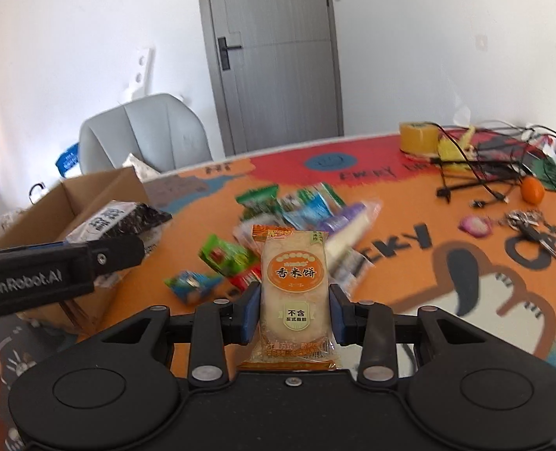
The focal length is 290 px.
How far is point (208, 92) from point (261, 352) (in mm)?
1946

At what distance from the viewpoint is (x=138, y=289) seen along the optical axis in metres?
0.293

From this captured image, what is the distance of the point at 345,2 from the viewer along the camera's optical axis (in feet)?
4.429

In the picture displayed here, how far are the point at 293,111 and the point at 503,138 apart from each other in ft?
5.138

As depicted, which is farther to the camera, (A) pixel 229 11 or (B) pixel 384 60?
(A) pixel 229 11

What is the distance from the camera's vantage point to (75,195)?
14.43 inches

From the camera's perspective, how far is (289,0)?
4.907 feet

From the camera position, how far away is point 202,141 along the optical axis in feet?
3.199

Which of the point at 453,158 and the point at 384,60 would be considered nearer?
the point at 453,158

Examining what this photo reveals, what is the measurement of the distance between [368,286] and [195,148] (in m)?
0.881

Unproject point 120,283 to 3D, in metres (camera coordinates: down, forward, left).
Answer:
(0.069, 0.305, 0.187)

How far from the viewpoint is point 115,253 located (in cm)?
11.8

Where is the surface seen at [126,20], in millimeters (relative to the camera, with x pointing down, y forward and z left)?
(-1341, 1372, 1030)

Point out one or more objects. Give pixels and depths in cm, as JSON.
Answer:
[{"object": "orange fruit", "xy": [533, 190], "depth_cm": 29.7}, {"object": "yellow roll", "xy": [418, 138], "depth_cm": 48.1}, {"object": "orange rice cracker packet", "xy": [295, 274], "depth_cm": 13.5}]

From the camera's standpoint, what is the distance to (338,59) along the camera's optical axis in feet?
5.729

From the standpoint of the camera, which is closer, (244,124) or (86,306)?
(86,306)

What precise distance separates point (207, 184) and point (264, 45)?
5.208ft

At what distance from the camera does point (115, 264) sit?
117mm
